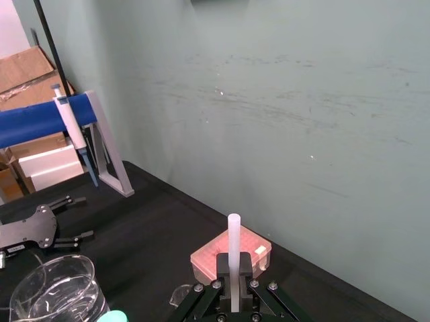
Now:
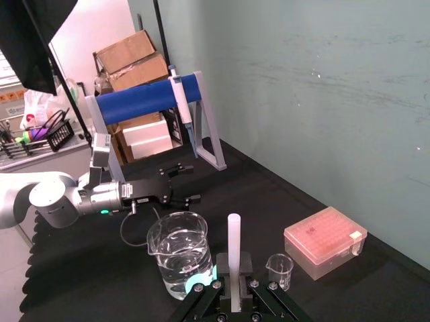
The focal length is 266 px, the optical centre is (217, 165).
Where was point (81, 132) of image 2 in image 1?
out of view
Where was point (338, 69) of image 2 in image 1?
[237, 86]
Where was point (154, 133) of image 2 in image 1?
[60, 160]
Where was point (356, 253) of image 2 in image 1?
[264, 268]
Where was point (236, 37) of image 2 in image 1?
[140, 55]
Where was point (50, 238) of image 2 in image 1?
out of view
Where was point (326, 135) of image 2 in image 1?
[235, 149]
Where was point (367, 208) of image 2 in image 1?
[278, 216]
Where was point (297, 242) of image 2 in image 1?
[203, 268]
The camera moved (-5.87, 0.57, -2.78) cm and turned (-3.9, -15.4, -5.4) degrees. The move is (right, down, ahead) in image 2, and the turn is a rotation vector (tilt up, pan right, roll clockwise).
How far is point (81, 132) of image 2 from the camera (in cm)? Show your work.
In image 1: out of view, so can't triangulate
Estimated depth ≈ 139.6 cm
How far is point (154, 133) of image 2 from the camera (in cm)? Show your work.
In image 1: (60, 160)
Lens distortion: small
Without the rotation = (60, 160) rotated by (3.9, 15.4, 5.4) degrees = (146, 133)
Parallax in x = 146 - 154 = -8 px, too small to triangulate
Estimated depth ≈ 187.1 cm
